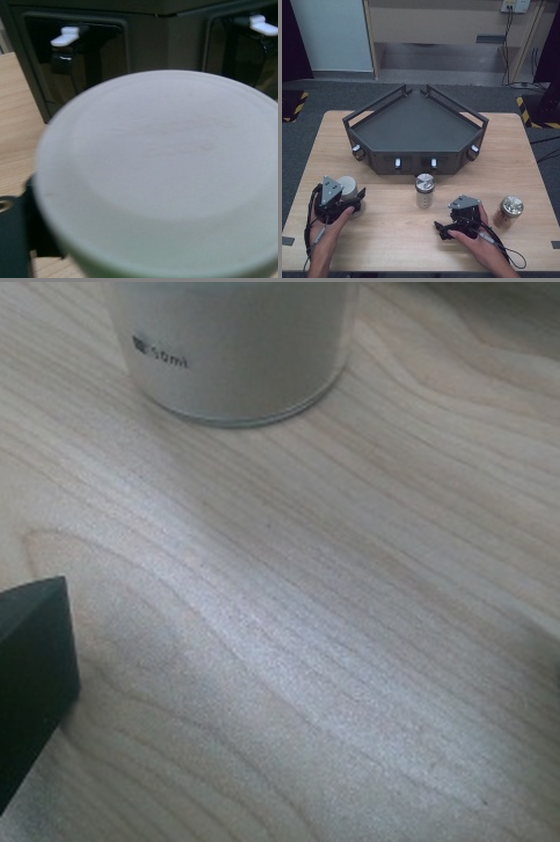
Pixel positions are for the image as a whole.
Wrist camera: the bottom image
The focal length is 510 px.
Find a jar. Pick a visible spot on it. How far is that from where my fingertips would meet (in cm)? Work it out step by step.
Where the fingertips would meet: pixel (314, 592), depth ≈ 11.2 cm
Jar: pixel (232, 345), depth ≈ 9.4 cm
Forward = object depth − fingertip depth = 9.4 − 11.2 = -1.8 cm
Right of the fingertips ≈ -1.7 cm
Down from the fingertips ≈ -4.7 cm
Straight-line distance = √(forward² + right² + down²) = √((-1.8)² + (-1.7)² + (-4.7)²) = 5.3 cm
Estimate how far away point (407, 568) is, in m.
0.098
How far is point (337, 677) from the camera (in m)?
0.088
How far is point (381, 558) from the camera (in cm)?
9.9
